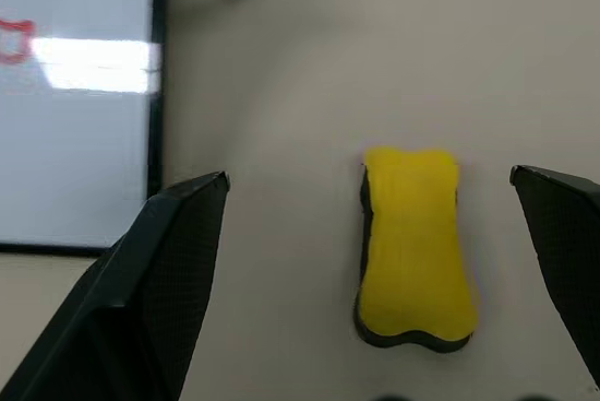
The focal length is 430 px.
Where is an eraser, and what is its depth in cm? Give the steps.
Position in the image: (410, 247)
Endpoints: (414, 343), (423, 151)
Span in the image = sqrt((423 - 414)^2 + (343 - 151)^2) = 192 px
Real span: about 6.8 cm
Depth = focal length * real span / span in the image = 430 * 6.8 / 192 = 15.2 cm
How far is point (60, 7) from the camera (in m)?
0.156
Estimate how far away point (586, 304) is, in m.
0.075
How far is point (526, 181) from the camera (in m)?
0.098
